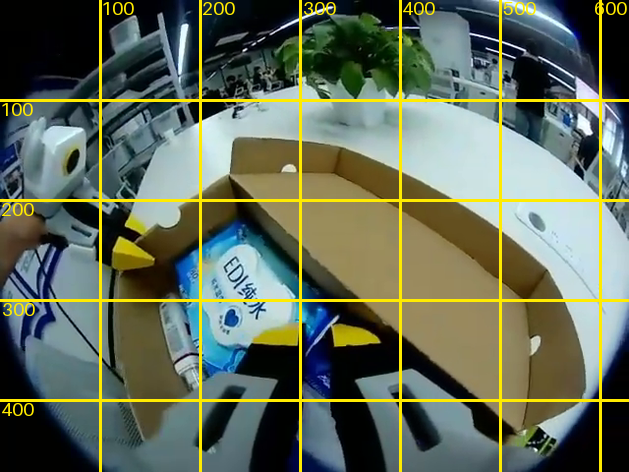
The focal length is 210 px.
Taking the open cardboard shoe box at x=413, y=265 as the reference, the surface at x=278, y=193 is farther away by 5.0 centimeters.
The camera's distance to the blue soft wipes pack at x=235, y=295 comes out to 15.6 centimeters.
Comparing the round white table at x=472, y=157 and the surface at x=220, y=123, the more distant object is the surface at x=220, y=123.
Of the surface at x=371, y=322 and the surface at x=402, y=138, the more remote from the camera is the surface at x=402, y=138.
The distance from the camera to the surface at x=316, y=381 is 9.6 centimeters.
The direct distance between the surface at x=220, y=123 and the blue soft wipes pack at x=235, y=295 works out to 100.0 centimeters.
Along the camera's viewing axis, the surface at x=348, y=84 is 30.6 centimeters out.
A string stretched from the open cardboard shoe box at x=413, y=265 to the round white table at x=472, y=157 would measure 35.9 centimeters.
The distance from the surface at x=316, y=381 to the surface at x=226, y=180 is 18.8 centimeters.
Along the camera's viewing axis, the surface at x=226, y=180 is 18.9 centimeters out.
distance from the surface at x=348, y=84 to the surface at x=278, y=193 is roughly 28.9 centimeters
